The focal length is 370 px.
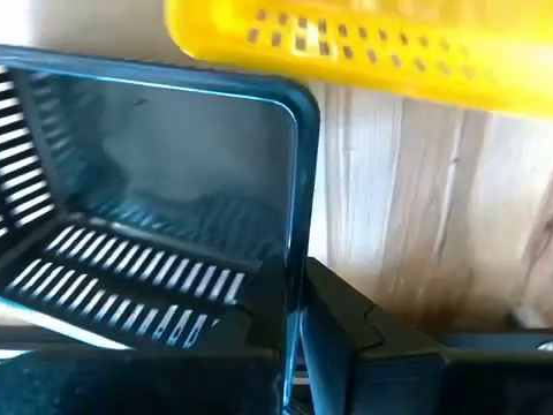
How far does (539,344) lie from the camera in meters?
0.21

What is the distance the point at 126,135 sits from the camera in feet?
0.54

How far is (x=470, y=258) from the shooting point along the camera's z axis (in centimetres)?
20.5

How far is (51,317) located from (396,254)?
0.17 meters

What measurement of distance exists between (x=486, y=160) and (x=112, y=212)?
0.593ft

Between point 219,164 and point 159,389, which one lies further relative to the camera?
point 219,164

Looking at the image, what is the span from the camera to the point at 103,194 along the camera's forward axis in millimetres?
180

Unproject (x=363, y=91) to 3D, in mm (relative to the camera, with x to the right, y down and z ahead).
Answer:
(37, -50, 161)

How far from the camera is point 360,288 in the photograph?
0.22 metres

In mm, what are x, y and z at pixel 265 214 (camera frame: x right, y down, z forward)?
(-5, 3, 169)

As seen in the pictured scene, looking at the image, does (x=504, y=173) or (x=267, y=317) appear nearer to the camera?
(x=267, y=317)

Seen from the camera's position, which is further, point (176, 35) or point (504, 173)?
point (504, 173)

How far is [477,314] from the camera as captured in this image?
22.5cm

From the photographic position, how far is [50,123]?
0.533ft

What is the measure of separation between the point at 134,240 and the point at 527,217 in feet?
0.64

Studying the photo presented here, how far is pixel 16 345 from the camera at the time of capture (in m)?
0.25

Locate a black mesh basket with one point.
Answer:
(125, 231)
